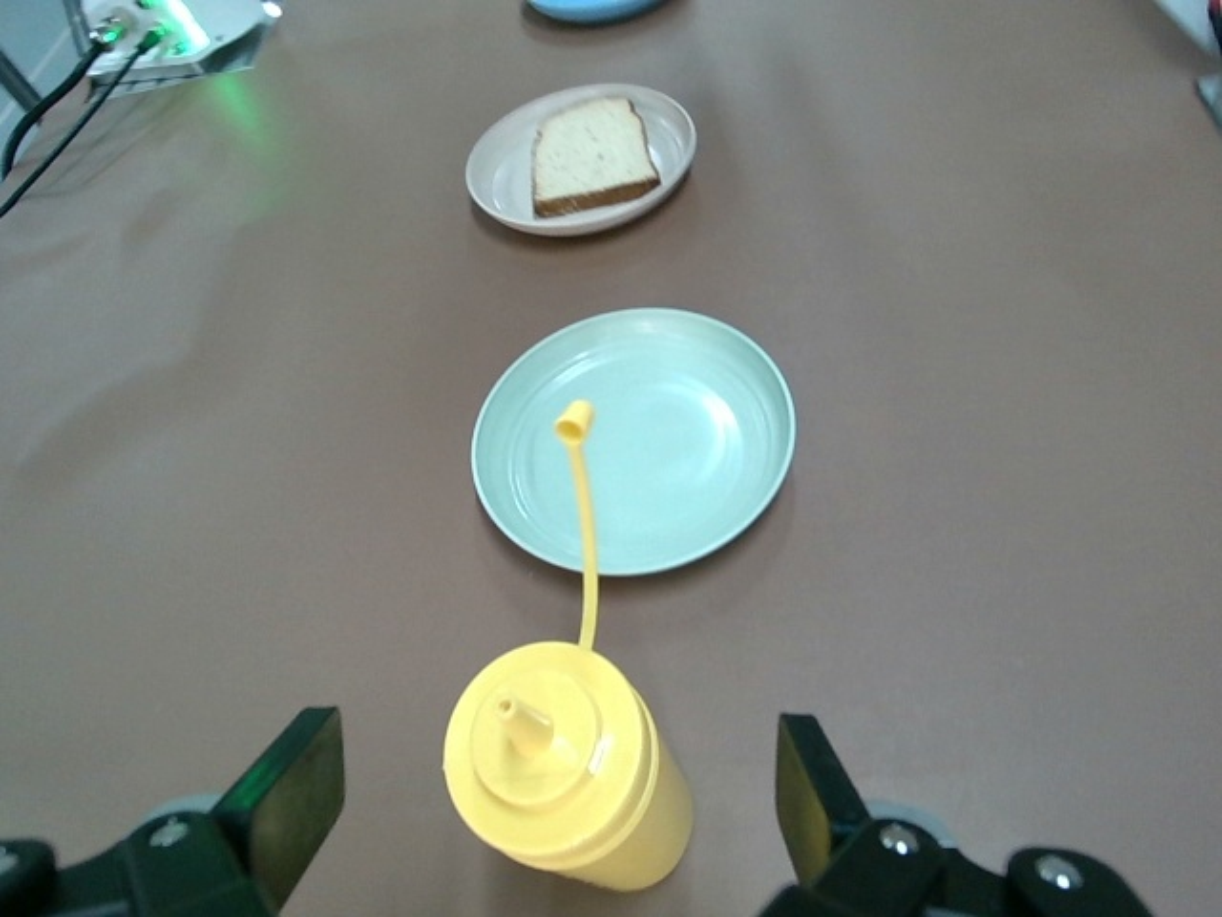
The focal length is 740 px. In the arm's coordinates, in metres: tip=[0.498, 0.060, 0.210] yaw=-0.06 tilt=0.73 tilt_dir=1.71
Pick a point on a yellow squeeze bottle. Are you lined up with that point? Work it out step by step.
Yellow squeeze bottle: at (566, 782)
Going straight down, the gripper lands at: (610, 779)
Error right in the image ≈ -0.011 m
Error up in the image ≈ -0.002 m
Image right, in the arm's axes = (cos(yaw), sin(yaw)) = (cos(-0.06), sin(-0.06)) = (0.998, -0.060)
Image up, in the arm's axes = (-sin(yaw), cos(yaw)) = (0.060, 0.998)
Move = error right * image right + error up * image up = -0.011 * (0.998, -0.060) + (-0.002) * (0.060, 0.998) = (-0.011, -0.001) m
Target = tip + move = (0.498, 0.060) + (-0.011, -0.001) = (0.487, 0.059) m
Length of the move = sqrt((-0.011)^2 + (-0.001)^2) = 0.011 m
Lined up (within 0.02 m)? 0.011 < 0.02, so yes
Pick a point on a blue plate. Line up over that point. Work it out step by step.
Blue plate: at (690, 447)
Going straight down, the gripper lands at: (610, 779)
Error right in the image ≈ 0.022 m
Error up in the image ≈ 0.222 m
Image right, in the arm's axes = (cos(yaw), sin(yaw)) = (cos(-0.06), sin(-0.06)) = (0.998, -0.060)
Image up, in the arm's axes = (-sin(yaw), cos(yaw)) = (0.060, 0.998)
Move = error right * image right + error up * image up = 0.022 * (0.998, -0.060) + 0.222 * (0.060, 0.998) = (0.035, 0.220) m
Target = tip + move = (0.498, 0.060) + (0.035, 0.220) = (0.533, 0.280) m
Length of the move = sqrt(0.035^2 + 0.220^2) = 0.223 m
Already lined up (within 0.02 m)? 0.223 >= 0.02, so no
